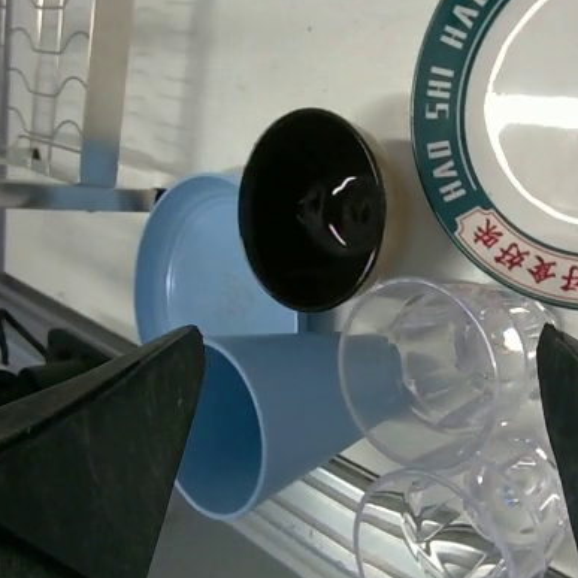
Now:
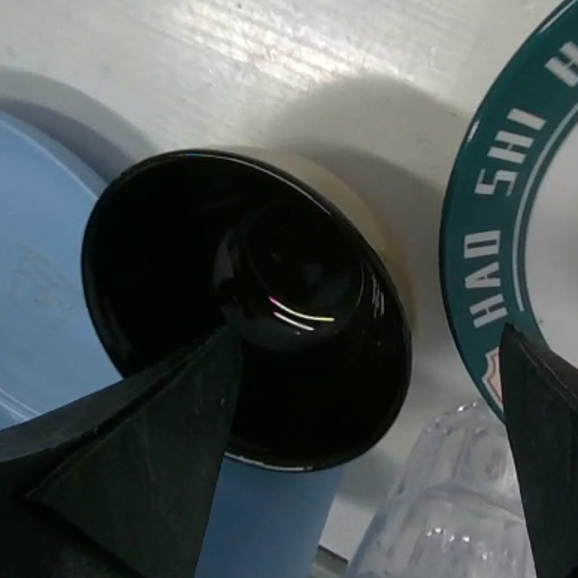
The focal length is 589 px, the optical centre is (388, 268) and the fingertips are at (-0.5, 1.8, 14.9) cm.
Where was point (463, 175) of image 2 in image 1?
[417, 108]
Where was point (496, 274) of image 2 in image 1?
[453, 167]
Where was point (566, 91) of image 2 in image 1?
[458, 52]
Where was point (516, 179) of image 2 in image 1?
[448, 108]
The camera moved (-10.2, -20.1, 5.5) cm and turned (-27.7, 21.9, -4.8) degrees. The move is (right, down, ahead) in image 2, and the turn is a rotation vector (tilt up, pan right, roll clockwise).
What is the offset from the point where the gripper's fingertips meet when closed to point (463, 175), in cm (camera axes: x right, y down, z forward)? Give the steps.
In image 1: (417, 108)
Lens distortion: small
Corrected for the turn = (417, 108) rotated by (27.7, -21.9, 4.8) degrees = (185, -315)
Disparity in y = -315 − 175 = -490 px
Pixels from centre = -315 − 268 = -583 px
Depth = (focal length × move down − pixels from centre × move ahead) ÷ disparity = (589 × (-20.1) − (-583) × 5.5) ÷ (-490) = (-11838.9 − (-3206.5)) ÷ (-490) = -8632.4 ÷ (-490) = 17.6 cm
Right of the camera = (x − centre x) × depth ÷ focal length = (463 − 388) × 17.6 ÷ 589 = 2.2 cm
Down from the camera = (y − centre y) × depth ÷ focal length = (175 − 268) × 17.6 ÷ 589 = -2.8 cm
From the fingertips = (right, down, depth) − fingertips = (2.2, -2.8, 17.6) − (-0.5, 1.8, 14.9) = (2.7, -4.6, 2.7) cm
Would closing now pinch that exact spot? no
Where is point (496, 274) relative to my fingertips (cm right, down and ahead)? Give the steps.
In image 1: (453, 167)
Lens distortion: small
Corrected for the turn = (453, 167) rotated by (27.7, -21.9, 4.8) degrees = (232, -199)
Disparity in y = -199 − 274 = -473 px
Pixels from centre = -199 − 268 = -467 px
Depth = (focal length × move down − pixels from centre × move ahead) ÷ disparity = (589 × (-20.1) − (-467) × 5.5) ÷ (-473) = (-11838.9 − (-2568.5)) ÷ (-473) = -9270.4 ÷ (-473) = 19.6 cm
Right of the camera = (x − centre x) × depth ÷ focal length = (496 − 388) × 19.6 ÷ 589 = 3.6 cm
Down from the camera = (y − centre y) × depth ÷ focal length = (274 − 268) × 19.6 ÷ 589 = 0.2 cm
From the fingertips = (right, down, depth) − fingertips = (3.6, 0.2, 19.6) − (-0.5, 1.8, 14.9) = (4.1, -1.6, 4.7) cm
Would closing now pinch that exact spot? no
